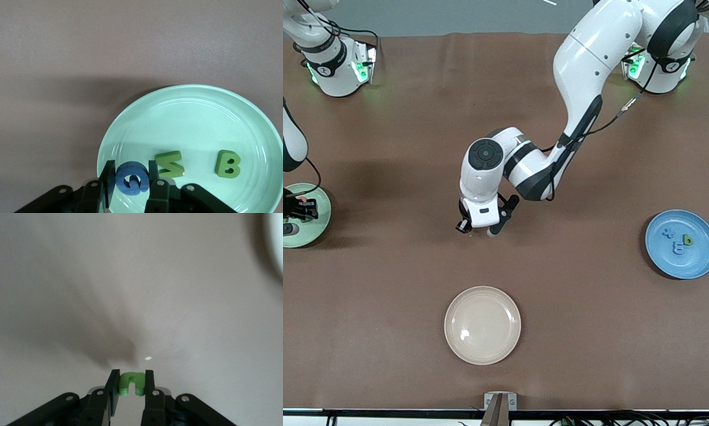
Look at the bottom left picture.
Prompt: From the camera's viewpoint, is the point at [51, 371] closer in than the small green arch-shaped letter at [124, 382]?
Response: no

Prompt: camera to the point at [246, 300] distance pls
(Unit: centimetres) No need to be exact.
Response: Roughly 18 cm.

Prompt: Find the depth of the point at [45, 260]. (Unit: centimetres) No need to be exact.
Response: It's about 14 cm away.

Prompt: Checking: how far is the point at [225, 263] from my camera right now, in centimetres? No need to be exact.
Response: Around 17 cm.

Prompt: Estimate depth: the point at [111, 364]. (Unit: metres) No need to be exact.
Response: I'd say 0.18 m.

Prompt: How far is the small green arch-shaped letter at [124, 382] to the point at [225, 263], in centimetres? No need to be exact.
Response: Around 15 cm.

